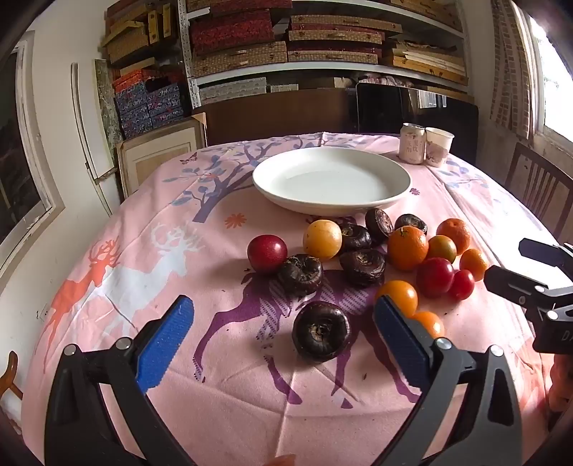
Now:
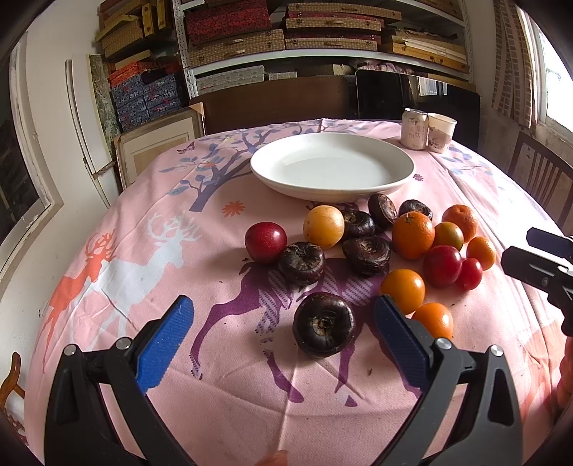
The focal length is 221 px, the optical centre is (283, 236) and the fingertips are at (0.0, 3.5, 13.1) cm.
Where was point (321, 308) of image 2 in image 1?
[319, 316]
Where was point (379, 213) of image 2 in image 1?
[375, 227]
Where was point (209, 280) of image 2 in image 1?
[212, 289]
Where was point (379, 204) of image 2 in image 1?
[375, 218]
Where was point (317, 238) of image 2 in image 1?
[316, 251]
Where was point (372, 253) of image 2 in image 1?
[368, 266]
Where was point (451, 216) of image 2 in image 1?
[444, 230]
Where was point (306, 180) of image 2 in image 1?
[306, 194]
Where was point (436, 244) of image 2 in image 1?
[429, 256]
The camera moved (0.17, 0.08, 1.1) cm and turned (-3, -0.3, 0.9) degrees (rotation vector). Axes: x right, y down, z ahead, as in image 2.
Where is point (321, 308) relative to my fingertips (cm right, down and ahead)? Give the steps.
Match in image 1: (319, 316)
Lens distortion: small
With the camera's turn undone = (319, 316) rotated by (3, 0.3, -0.9) degrees = (321, 303)
Parallax in y = 303 - 308 = -5 px, too small to triangulate
Depth by eye ≈ 13.3 cm
Right of the camera ≈ 2.4 cm
Down from the camera ≈ 4.6 cm
Offset = (right, down, depth) - fingertips = (2.4, 4.6, 13.3) - (0.0, 3.5, 13.1) = (2.4, 1.1, 0.2) cm
Between the fingers? maybe
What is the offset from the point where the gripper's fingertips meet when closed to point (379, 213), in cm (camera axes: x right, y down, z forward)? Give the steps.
Match in image 1: (375, 227)
Lens distortion: small
With the camera's turn undone = (375, 227) rotated by (3, 0.3, -0.9) degrees = (376, 214)
Parallax in x = 376 - 379 = -3 px, too small to triangulate
Depth by eye ≈ 21.1 cm
Right of the camera ≈ 9.9 cm
Down from the camera ≈ -2.3 cm
Offset = (right, down, depth) - fingertips = (9.9, -2.3, 21.1) - (0.0, 3.5, 13.1) = (9.9, -5.8, 8.0) cm
Between the fingers? no
